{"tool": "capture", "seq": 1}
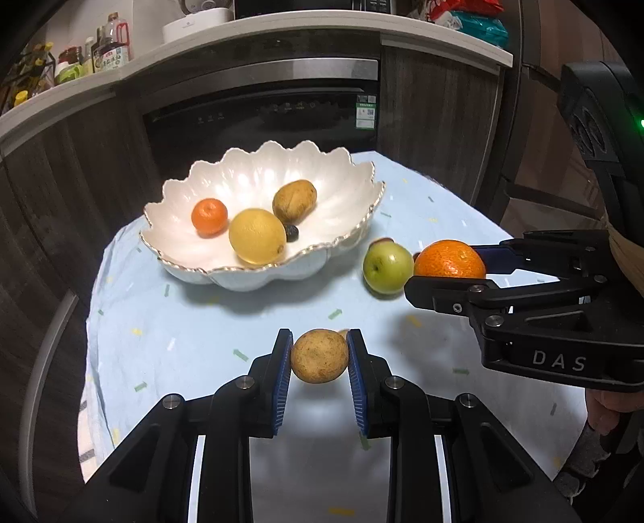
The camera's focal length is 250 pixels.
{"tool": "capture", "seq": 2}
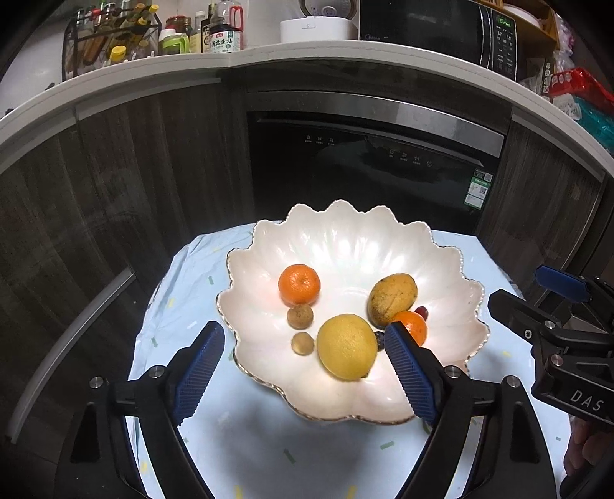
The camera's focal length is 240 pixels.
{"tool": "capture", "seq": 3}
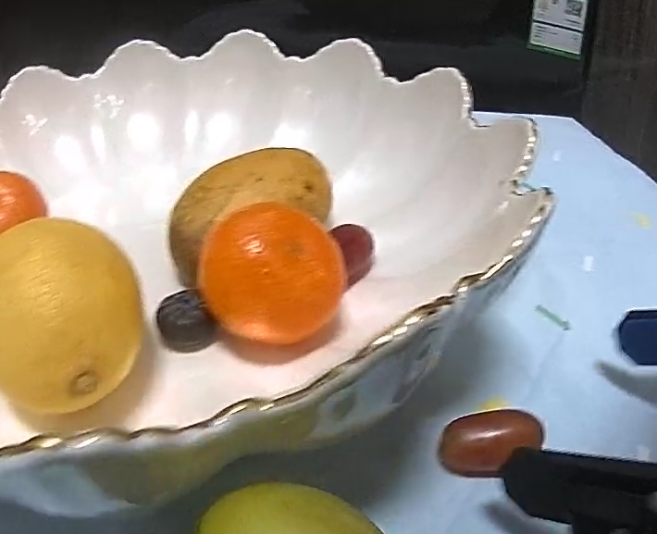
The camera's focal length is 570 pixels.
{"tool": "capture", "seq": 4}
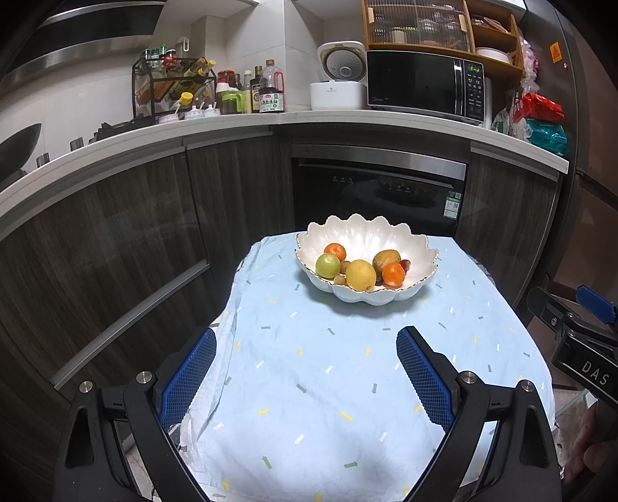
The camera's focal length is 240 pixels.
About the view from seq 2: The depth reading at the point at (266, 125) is 20 inches.
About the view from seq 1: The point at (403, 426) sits 2 inches from the camera.
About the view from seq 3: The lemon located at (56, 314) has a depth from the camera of 5 inches.
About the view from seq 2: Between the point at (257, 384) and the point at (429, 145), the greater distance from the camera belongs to the point at (429, 145).
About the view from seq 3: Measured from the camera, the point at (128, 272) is 6 inches away.
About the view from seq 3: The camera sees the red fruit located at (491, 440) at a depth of 6 inches.
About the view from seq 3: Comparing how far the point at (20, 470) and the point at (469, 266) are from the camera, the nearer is the point at (20, 470).
